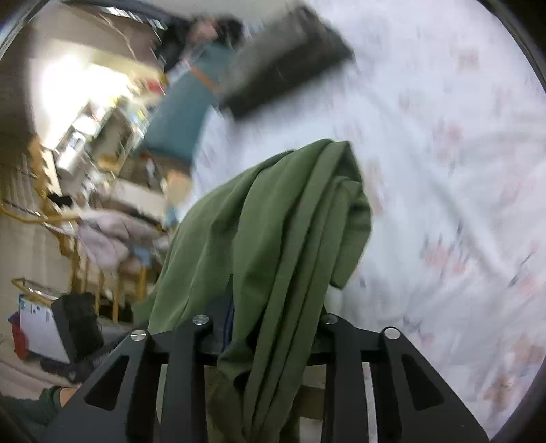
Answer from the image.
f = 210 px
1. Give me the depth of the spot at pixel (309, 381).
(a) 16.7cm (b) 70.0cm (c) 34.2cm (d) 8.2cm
a
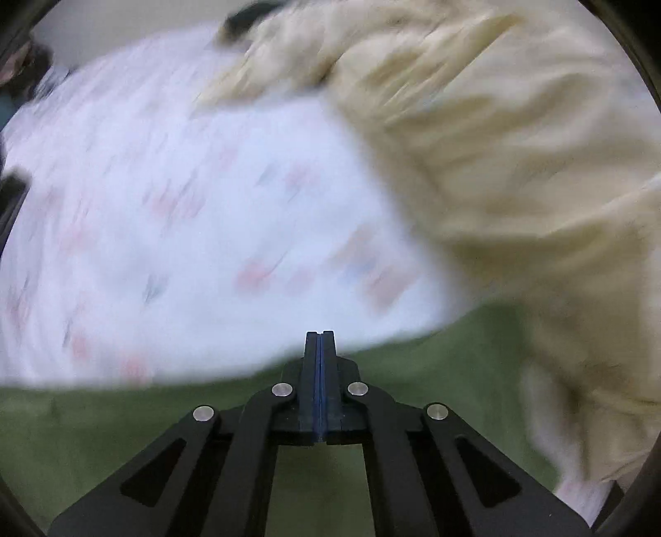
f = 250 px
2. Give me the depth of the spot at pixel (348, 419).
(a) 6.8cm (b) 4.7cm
a
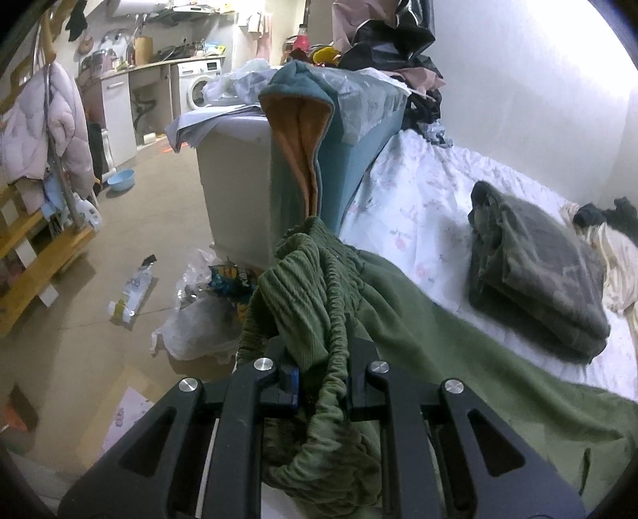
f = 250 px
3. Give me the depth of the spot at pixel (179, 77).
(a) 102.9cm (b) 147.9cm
b
